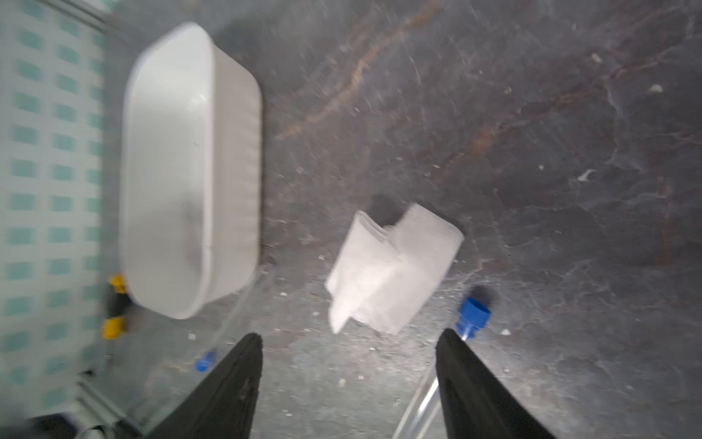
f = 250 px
Query: What is the Euclidean distance between the point at column 461, row 36 and the blue-capped tube near column 472, row 314? I need it in cm. No need to be exact.
Result: around 17 centimeters
Query: What is the Euclidean distance between the point at column 281, row 184 and the point at column 314, row 135? I need it in cm. No need to be exact.
Result: around 6 centimeters
Query: What is the Euclidean distance between the point at column 425, row 46 and the point at column 118, row 229? I need it in cm. No need to be exact.
Result: around 57 centimeters
